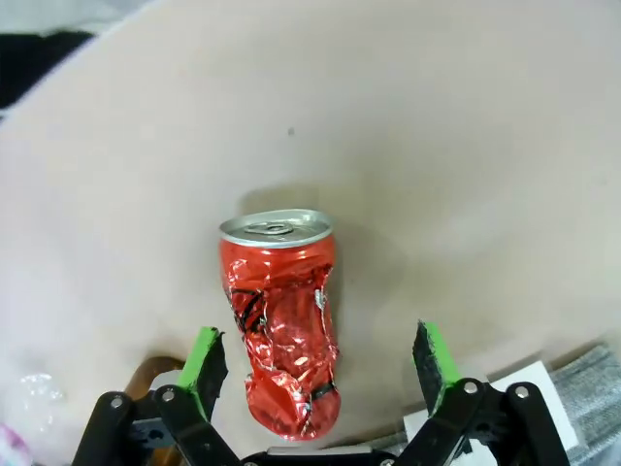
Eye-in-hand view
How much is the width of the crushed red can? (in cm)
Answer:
4.6cm.
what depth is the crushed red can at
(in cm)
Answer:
14.6cm.
